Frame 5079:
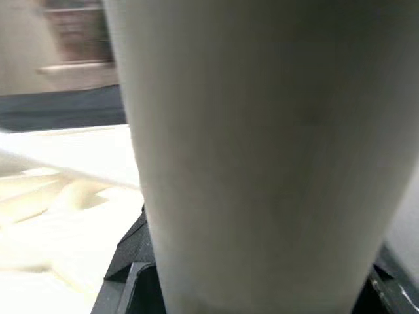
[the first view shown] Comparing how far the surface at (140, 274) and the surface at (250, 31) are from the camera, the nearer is the surface at (250, 31).
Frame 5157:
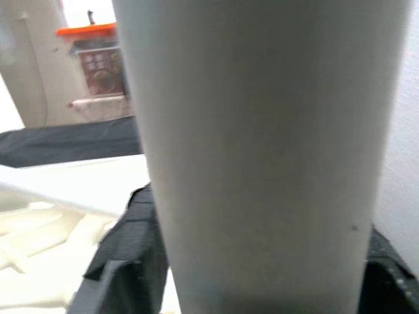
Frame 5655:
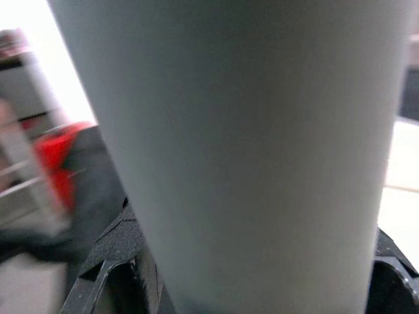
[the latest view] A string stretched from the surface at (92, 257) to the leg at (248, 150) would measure 4.8 centimetres.
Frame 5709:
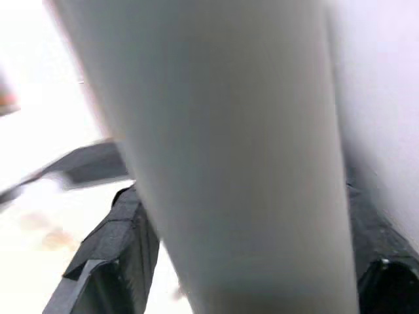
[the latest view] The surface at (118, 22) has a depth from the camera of 3.8 centimetres.
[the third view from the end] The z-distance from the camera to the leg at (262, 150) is 4.3 centimetres.
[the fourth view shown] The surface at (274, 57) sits 3.9 centimetres from the camera.
